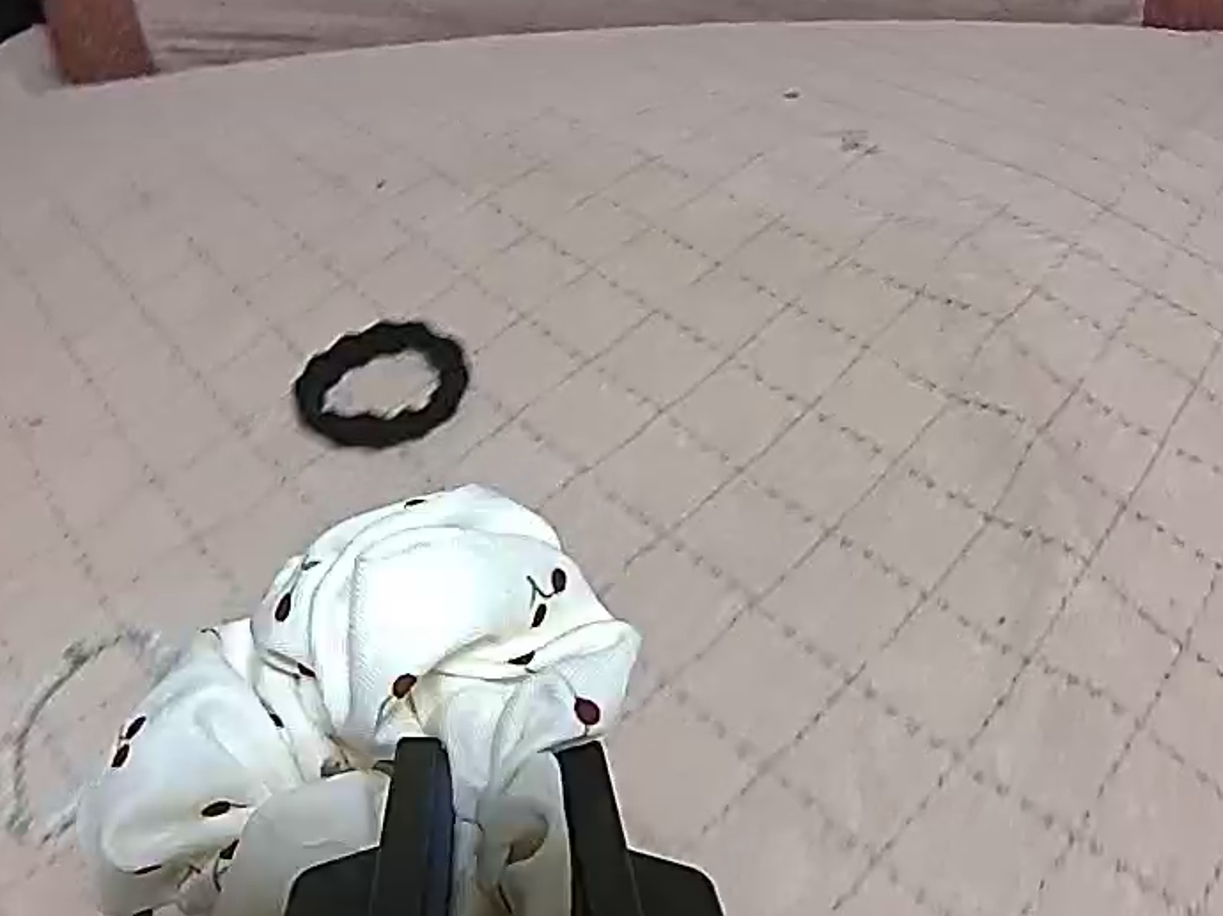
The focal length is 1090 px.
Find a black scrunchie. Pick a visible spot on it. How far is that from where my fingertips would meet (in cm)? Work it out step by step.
Where the fingertips would meet: at (491, 788), depth ≈ 12.9 cm
Black scrunchie: at (378, 341), depth ≈ 37.3 cm
Forward = object depth - fingertip depth = 37.3 - 12.9 = 24.4 cm
Right of the fingertips ≈ -3.7 cm
Down from the fingertips ≈ -8.8 cm
Total distance = √(forward² + right² + down²) = √(24.4² + (-3.7)² + (-8.8)²) = 26.2 cm
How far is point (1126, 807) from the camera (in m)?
0.212
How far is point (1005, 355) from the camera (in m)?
0.326
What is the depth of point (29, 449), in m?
0.368
